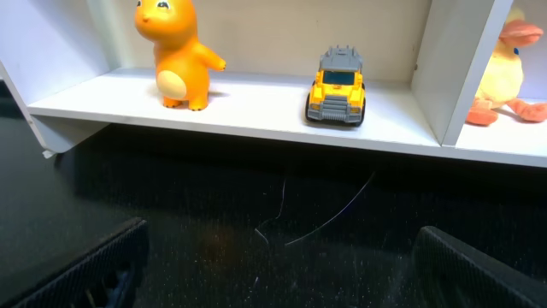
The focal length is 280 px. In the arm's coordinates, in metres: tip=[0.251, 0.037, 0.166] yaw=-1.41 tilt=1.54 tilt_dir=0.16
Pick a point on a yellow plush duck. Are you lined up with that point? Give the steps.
Yellow plush duck: pixel (502, 80)
Where the gripper would land if it went straight down: below the image
Error right in the image ≈ 0.239 m
Error up in the image ≈ 0.246 m
Image right, in the arm's axes = (cos(yaw), sin(yaw)) = (cos(-1.41), sin(-1.41)) = (0.160, -0.987)
Image up, in the arm's axes = (-sin(yaw), cos(yaw)) = (0.987, 0.160)
Move = error right · image right + error up · image up = 0.239 · (0.160, -0.987) + 0.246 · (0.987, 0.160) = (0.281, -0.197) m
Goal = tip + move = (0.251, 0.037) + (0.281, -0.197) = (0.532, -0.160) m
Length of the move = √(0.281² + (-0.197)²) = 0.343 m
Lined up (within 0.02 m)? 0.343 ≥ 0.02, so no
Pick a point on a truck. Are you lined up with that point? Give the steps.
Truck: pixel (337, 99)
Where the gripper would land if it went straight down: below the image
Error right in the image ≈ 0.058 m
Error up in the image ≈ 0.208 m
Image right, in the arm's axes = (cos(yaw), sin(yaw)) = (cos(-1.41), sin(-1.41)) = (0.160, -0.987)
Image up, in the arm's axes = (-sin(yaw), cos(yaw)) = (0.987, 0.160)
Move = error right · image right + error up · image up = 0.058 · (0.160, -0.987) + 0.208 · (0.987, 0.160) = (0.215, -0.024) m
Goal = tip + move = (0.251, 0.037) + (0.215, -0.024) = (0.466, 0.013) m
Length of the move = √(0.215² + (-0.024)²) = 0.216 m
Lined up (within 0.02 m)? 0.216 ≥ 0.02, so no
